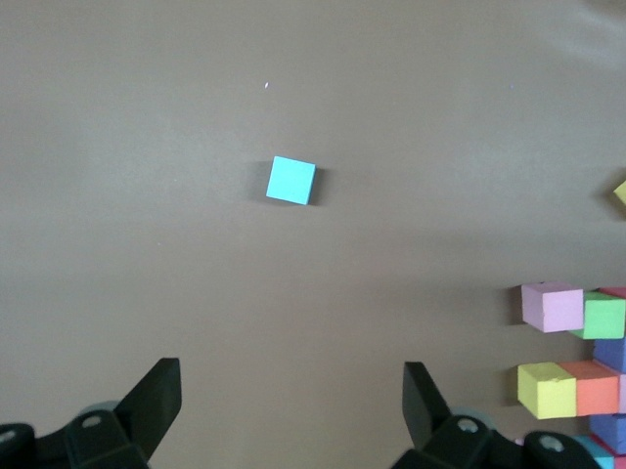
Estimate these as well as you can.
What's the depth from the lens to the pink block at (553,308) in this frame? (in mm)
558 millimeters

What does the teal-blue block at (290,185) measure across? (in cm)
6.0 centimeters

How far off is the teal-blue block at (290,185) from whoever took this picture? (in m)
0.544 meters

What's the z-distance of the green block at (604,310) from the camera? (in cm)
55.8 centimeters

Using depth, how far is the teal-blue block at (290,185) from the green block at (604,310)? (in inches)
19.7 inches

